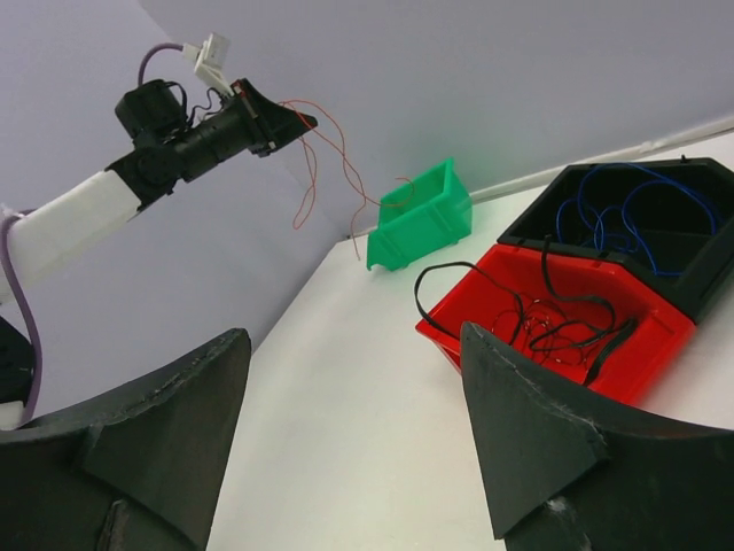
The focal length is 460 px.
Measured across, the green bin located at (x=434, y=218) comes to 16.3cm.
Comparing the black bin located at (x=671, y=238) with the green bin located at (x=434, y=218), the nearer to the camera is the black bin.
